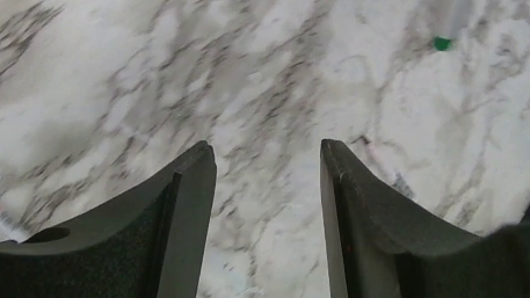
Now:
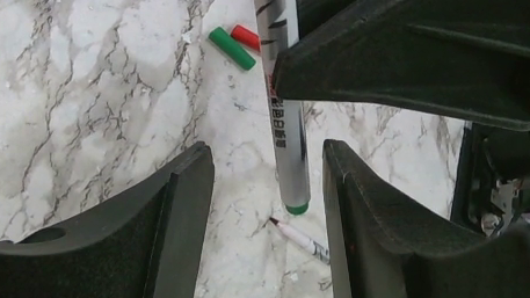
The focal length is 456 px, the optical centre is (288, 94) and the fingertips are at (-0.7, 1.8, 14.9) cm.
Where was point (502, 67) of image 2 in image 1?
out of view
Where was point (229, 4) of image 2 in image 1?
out of view
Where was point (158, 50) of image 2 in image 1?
out of view
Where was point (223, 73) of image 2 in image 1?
out of view
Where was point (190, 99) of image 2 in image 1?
out of view
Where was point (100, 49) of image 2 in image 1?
out of view
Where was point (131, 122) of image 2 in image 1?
out of view
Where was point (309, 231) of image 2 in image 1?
[394, 162]
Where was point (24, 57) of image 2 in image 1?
out of view
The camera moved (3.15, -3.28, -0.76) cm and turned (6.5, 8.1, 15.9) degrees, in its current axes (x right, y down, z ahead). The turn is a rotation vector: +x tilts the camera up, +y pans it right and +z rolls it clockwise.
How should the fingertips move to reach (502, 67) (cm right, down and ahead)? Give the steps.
In image 1: out of view, so can't triangulate
Depth ~ 13.0 cm
Right of the camera = (x - centre x) * depth / focal length = (502 - 288) * 13.0 / 456 = 6.1 cm
Down from the camera = (y - centre y) * depth / focal length = (67 - 94) * 13.0 / 456 = -0.8 cm
Offset = (right, down, depth) - fingertips = (6.1, -0.8, 13.0) - (-0.7, 1.8, 14.9) = (6.8, -2.6, -1.9) cm
Between the fingers? no
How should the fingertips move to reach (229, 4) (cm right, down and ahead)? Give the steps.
In image 1: out of view, so can't triangulate
Depth ~ 37.7 cm
Right of the camera = (x - centre x) * depth / focal length = (229 - 288) * 37.7 / 456 = -4.9 cm
Down from the camera = (y - centre y) * depth / focal length = (4 - 94) * 37.7 / 456 = -7.4 cm
Offset = (right, down, depth) - fingertips = (-4.9, -7.4, 37.7) - (-0.7, 1.8, 14.9) = (-4.2, -9.2, 22.8) cm
Between the fingers? no
